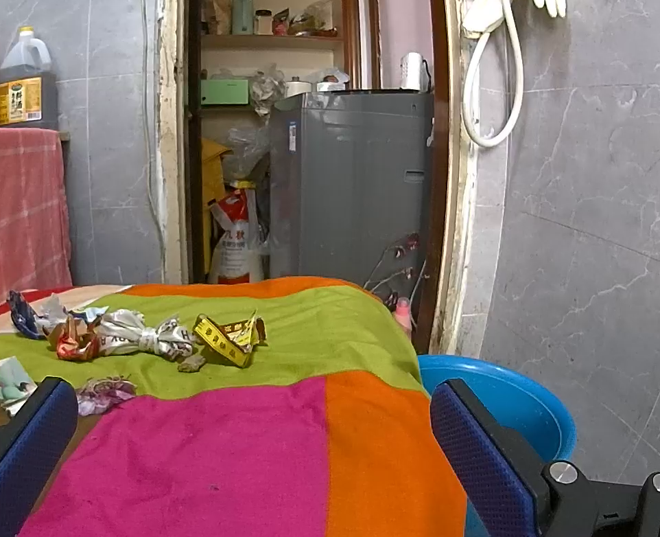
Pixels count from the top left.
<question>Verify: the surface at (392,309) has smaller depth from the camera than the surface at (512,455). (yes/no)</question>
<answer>No.</answer>
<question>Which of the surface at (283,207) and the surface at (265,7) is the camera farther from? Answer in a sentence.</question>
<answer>Between the surface at (283,207) and the surface at (265,7), the object deeper in the scene is the surface at (265,7).</answer>
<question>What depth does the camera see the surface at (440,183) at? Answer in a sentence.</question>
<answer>In camera coordinates, the surface at (440,183) has a depth of 1.09 m.</answer>
